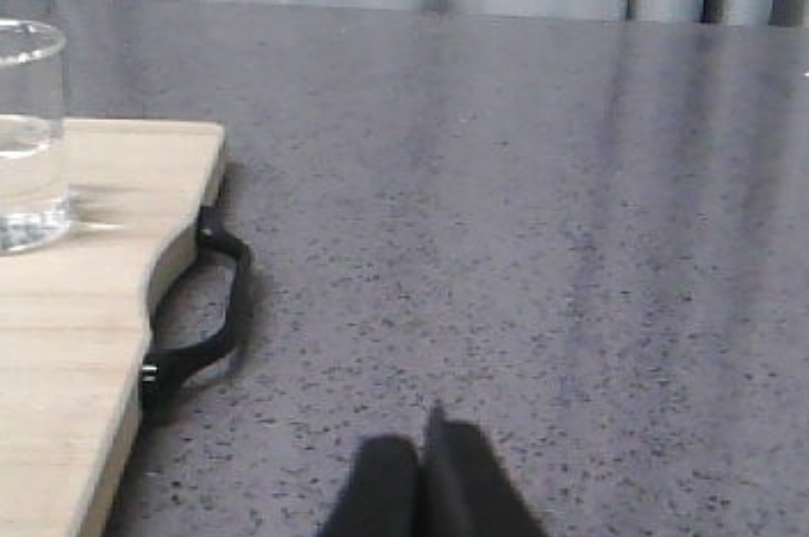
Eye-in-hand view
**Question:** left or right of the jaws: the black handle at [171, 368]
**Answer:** left

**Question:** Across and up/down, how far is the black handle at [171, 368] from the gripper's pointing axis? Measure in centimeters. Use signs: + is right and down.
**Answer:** (-6.5, 7.2)

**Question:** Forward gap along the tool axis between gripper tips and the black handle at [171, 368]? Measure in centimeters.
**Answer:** 16.2

